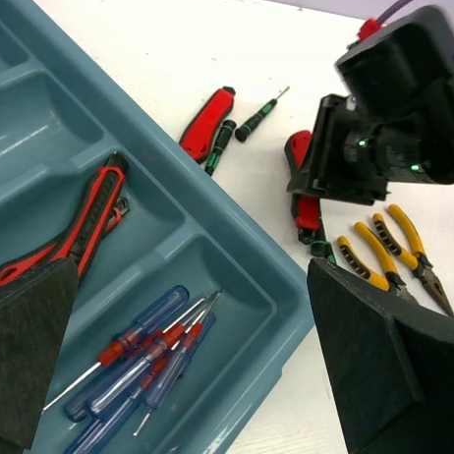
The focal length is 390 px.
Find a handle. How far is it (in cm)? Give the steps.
Pixel: (198, 137)
Edge pixels: (195, 115), (218, 127)
Apparent size = √((218 − 195)² + (127 − 115)²) = 26 px
Real size ≈ 3.1 cm
Depth = focal length × real size / apparent size = 390 × 3.1 / 26 = 46.5 cm
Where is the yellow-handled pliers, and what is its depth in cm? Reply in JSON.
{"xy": [416, 259], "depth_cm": 48.7}
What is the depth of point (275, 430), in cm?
36.7
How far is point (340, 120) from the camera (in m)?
0.358
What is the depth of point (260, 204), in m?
0.470
